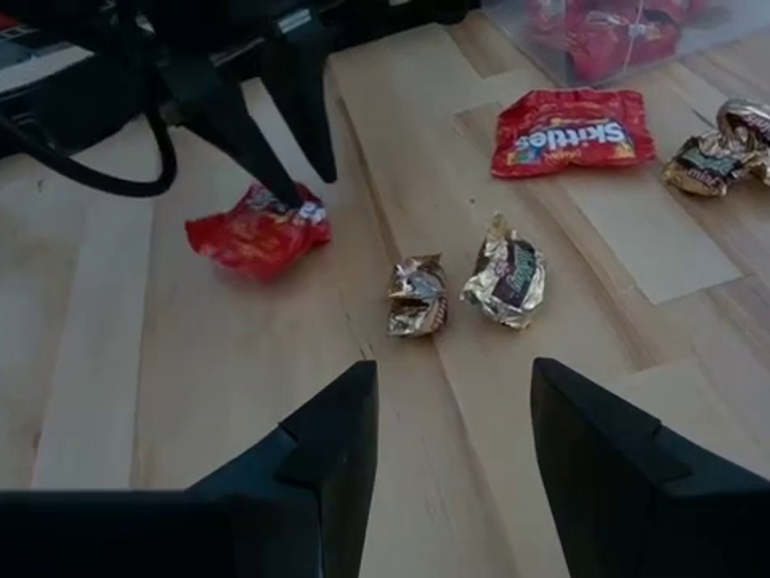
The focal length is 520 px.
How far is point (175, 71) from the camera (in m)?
0.23
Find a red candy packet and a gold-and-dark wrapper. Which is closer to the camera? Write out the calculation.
Red candy packet: at (254, 240), depth ≈ 26.4 cm
Gold-and-dark wrapper: at (504, 288), depth ≈ 21.9 cm
Comparison: 21.9 < 26.4
Closer to the camera: gold-and-dark wrapper
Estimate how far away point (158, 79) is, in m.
0.23
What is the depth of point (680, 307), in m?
0.22
